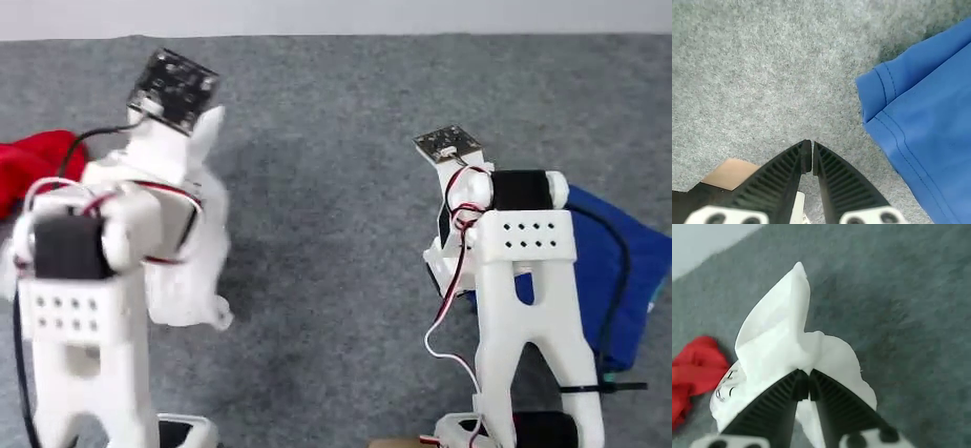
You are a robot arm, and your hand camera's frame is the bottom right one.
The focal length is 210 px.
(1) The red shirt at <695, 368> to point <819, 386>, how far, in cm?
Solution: 28.3 centimetres.
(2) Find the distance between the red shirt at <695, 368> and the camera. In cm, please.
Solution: 32.3 centimetres.
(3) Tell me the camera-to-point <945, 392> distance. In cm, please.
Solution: 27.7 centimetres.
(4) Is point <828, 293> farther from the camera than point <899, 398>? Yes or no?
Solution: Yes.
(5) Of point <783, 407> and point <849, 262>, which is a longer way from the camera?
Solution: Point <849, 262>.
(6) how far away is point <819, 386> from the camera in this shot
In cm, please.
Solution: 11.4 centimetres.
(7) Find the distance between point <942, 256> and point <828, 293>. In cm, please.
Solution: 18.0 centimetres.
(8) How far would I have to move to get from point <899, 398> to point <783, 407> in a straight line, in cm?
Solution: 23.2 centimetres.
